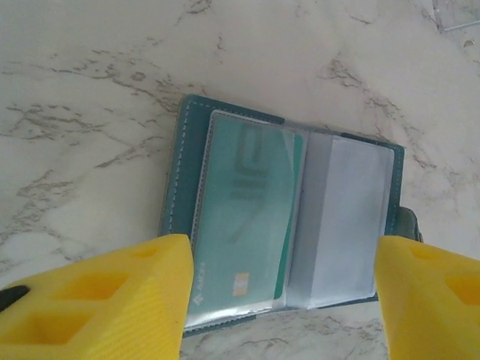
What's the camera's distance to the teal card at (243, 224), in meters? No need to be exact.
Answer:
around 0.16 m
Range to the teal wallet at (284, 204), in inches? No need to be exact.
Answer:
around 7 in
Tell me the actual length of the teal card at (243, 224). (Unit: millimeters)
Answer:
around 88 mm
